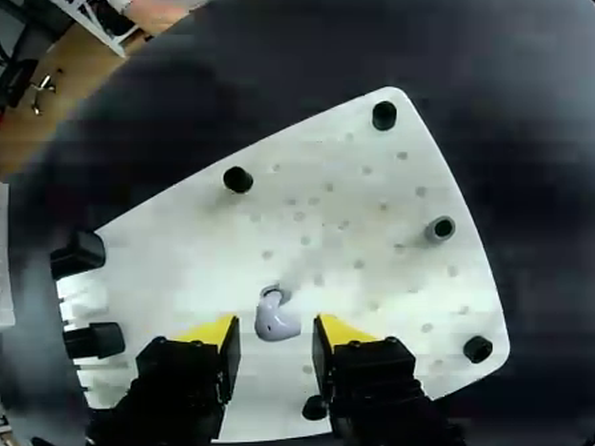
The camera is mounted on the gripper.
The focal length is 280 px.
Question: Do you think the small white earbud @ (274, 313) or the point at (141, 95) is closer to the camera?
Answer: Closer: the small white earbud @ (274, 313)

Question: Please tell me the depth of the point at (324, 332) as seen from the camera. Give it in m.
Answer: That's 0.094 metres.

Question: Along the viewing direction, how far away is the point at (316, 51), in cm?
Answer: 15.6 centimetres or so.

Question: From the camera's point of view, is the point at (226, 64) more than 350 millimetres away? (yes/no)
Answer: No.

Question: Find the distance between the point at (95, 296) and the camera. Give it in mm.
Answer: Somewhere near 161 millimetres.

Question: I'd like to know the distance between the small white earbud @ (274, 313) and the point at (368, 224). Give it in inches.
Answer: That's roughly 2.3 inches.

